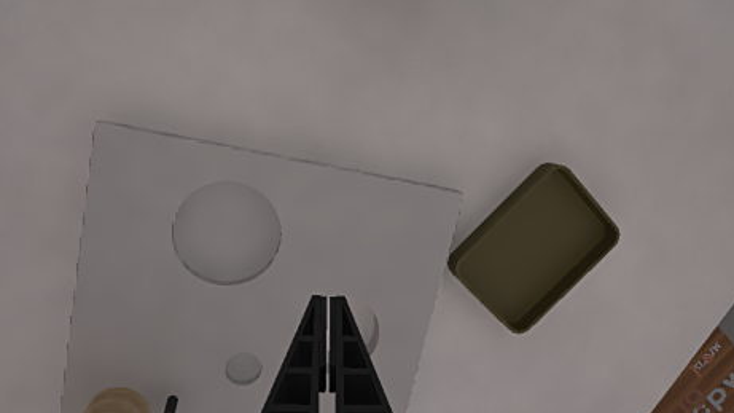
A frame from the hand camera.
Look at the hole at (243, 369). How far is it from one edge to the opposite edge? 1.6 cm.
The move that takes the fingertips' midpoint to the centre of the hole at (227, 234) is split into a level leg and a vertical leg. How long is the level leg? 3.1 cm.
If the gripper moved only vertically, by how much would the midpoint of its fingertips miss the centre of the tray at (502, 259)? 11.3 cm.
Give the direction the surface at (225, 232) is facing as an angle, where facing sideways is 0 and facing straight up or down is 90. 90°.
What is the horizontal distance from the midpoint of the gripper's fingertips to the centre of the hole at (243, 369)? 6.8 cm.
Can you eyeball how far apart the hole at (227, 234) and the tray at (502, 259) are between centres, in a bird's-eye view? 14.4 cm.
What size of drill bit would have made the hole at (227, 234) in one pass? 4.5 cm.
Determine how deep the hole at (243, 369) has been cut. 0.4 cm.
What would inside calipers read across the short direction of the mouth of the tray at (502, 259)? 5.0 cm.
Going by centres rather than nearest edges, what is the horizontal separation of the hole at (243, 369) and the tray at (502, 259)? 14.7 cm.
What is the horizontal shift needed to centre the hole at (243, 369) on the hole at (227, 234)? 6.3 cm.
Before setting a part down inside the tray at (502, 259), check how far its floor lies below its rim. 0.8 cm.
